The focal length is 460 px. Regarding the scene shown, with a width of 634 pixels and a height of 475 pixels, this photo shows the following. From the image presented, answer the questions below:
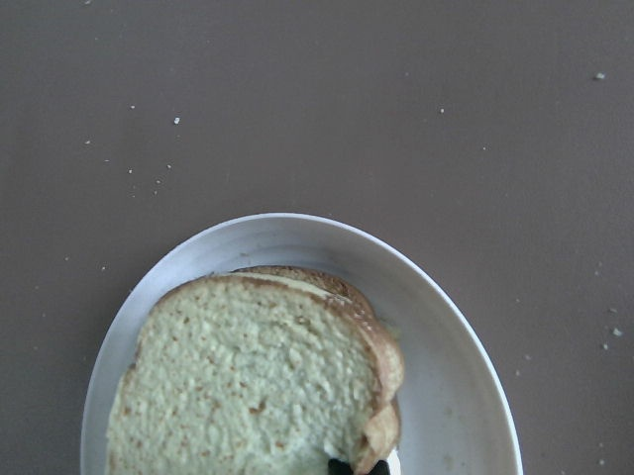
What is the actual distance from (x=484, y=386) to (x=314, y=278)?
0.270ft

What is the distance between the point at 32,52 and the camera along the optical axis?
0.350 meters

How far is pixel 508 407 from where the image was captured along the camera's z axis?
7.12 inches

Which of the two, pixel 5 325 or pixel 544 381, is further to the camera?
pixel 5 325

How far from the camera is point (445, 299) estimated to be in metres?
0.190

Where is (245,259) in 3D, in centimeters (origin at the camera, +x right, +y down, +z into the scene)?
(-3.6, 1.2, 22.3)

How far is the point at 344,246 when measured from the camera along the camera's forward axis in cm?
20.4

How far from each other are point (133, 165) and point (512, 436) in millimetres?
251

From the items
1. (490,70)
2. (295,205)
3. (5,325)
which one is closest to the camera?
(490,70)

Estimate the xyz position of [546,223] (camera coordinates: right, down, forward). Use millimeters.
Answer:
(93, -5, 187)

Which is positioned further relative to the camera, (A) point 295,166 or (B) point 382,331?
(A) point 295,166

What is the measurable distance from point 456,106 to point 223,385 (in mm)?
157

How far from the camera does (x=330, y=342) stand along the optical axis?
0.153 meters

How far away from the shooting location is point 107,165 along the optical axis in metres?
0.295

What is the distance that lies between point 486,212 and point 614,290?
0.183ft

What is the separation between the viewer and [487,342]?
188 millimetres

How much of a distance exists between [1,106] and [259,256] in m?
0.278

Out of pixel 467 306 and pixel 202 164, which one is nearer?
pixel 467 306

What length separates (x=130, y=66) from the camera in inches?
11.93

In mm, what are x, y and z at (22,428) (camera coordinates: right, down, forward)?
(-185, 121, 285)

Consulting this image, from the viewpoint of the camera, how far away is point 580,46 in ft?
0.638

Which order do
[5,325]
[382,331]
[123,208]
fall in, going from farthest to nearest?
1. [5,325]
2. [123,208]
3. [382,331]

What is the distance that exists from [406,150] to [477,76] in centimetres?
4.6
